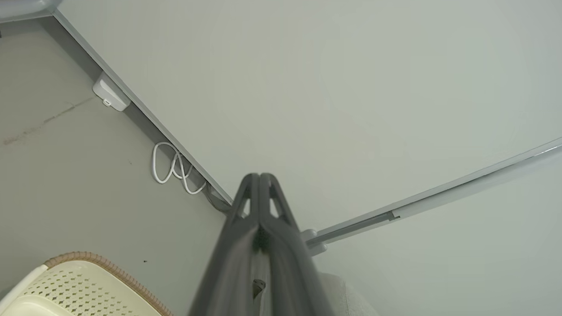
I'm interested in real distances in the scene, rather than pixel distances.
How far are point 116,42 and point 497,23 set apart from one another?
0.847 m

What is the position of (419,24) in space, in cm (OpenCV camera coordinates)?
(29.5, -28.4, 59.6)

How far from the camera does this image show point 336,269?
1.051m

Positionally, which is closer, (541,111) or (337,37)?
(337,37)

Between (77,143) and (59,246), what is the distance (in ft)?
0.766

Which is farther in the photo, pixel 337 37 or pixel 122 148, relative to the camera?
pixel 122 148

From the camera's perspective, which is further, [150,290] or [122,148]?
[122,148]

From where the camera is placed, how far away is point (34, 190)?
465 mm

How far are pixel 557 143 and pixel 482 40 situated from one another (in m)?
0.371

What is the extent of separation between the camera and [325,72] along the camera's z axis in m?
0.659

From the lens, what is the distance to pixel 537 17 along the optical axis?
1.880ft

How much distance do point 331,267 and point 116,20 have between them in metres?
1.023

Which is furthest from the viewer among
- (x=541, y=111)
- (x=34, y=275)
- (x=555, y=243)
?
(x=555, y=243)

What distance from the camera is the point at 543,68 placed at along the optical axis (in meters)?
0.626

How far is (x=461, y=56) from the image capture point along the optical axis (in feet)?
2.054

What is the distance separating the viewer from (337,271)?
1.054 meters

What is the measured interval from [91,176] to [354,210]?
0.731m

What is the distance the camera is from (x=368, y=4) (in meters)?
0.580

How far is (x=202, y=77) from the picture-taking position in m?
0.676

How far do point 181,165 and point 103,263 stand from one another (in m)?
0.495

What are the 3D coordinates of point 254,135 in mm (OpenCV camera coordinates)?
(-72, -63, 757)

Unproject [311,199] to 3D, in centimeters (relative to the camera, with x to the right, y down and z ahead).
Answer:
(9.7, 13.2, 87.3)

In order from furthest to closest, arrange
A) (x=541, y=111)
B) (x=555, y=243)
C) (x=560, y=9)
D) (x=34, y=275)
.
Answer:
(x=555, y=243)
(x=541, y=111)
(x=560, y=9)
(x=34, y=275)
